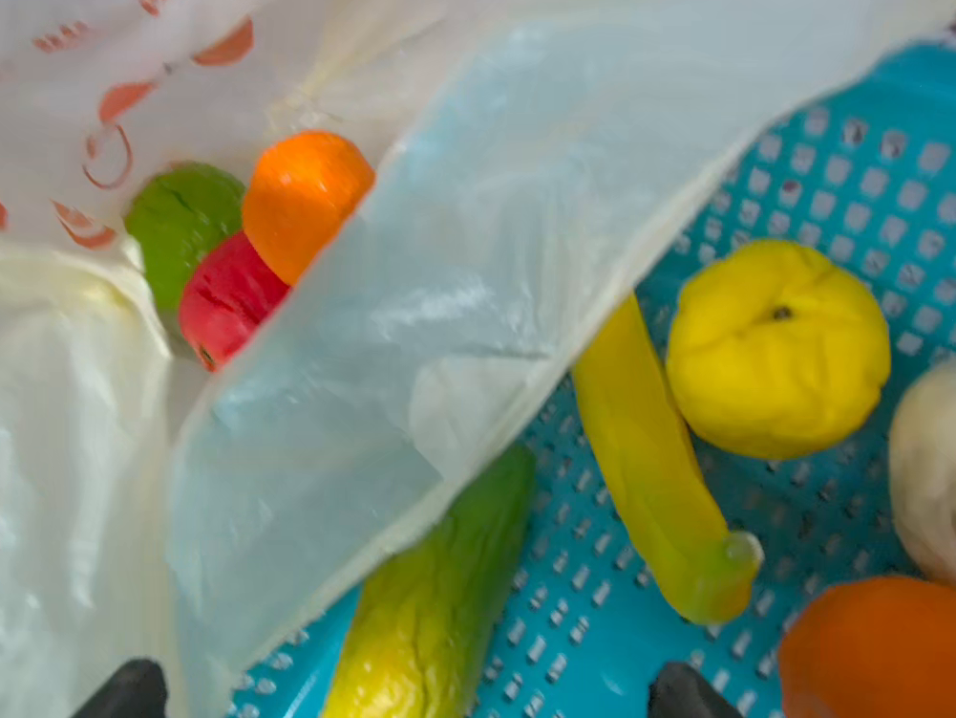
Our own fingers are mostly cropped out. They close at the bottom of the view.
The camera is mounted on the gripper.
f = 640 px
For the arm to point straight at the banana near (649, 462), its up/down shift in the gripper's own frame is 5.2 cm down.
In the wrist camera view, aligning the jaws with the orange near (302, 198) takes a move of 3.6 cm to the left and 2.4 cm up.
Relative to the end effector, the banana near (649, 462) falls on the right.
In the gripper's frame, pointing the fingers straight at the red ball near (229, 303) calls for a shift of 7.2 cm to the left and 2.2 cm down.
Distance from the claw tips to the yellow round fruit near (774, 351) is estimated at 15.8 cm.
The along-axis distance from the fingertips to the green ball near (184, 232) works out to 23.8 cm.
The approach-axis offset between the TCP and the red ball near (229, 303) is 18.3 cm.
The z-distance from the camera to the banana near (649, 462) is 22.7 cm.
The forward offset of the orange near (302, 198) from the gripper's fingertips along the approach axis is 16.7 cm.
